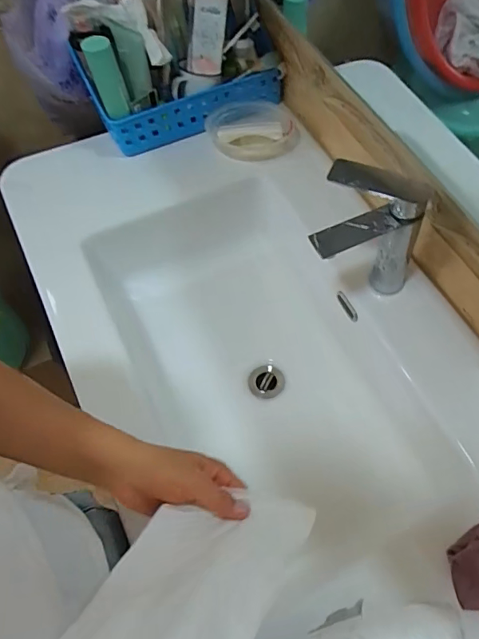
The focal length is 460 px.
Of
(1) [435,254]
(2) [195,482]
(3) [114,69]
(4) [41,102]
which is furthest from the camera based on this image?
(4) [41,102]

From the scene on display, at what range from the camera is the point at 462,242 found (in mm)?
569

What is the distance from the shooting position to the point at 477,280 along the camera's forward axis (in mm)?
591

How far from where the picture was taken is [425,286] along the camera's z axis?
25.67 inches

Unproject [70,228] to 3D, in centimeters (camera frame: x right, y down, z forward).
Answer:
(-24.4, -13.4, 75.4)

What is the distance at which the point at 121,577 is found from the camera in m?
0.345

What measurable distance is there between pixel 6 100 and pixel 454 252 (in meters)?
0.795

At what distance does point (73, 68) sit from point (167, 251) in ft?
0.962

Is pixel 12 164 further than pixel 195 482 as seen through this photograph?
Yes

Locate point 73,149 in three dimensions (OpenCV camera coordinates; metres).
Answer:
(-0.258, -0.272, 0.815)

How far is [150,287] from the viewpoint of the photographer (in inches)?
32.17

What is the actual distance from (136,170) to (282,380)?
42.2cm

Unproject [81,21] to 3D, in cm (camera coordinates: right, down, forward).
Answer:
(-20.1, -39.4, 67.8)

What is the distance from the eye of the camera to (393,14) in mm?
1065

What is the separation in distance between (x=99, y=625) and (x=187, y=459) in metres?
0.135

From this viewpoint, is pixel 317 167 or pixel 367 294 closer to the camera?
pixel 367 294

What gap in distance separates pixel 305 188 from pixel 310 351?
0.266m

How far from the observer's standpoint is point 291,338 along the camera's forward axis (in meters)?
0.769

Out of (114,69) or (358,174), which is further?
(114,69)

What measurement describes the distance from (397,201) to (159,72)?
1.424 feet

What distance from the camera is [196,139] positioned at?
83.3 cm

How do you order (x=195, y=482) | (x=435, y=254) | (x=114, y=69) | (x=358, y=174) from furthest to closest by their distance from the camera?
1. (x=114, y=69)
2. (x=435, y=254)
3. (x=358, y=174)
4. (x=195, y=482)

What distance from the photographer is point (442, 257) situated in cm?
62.1
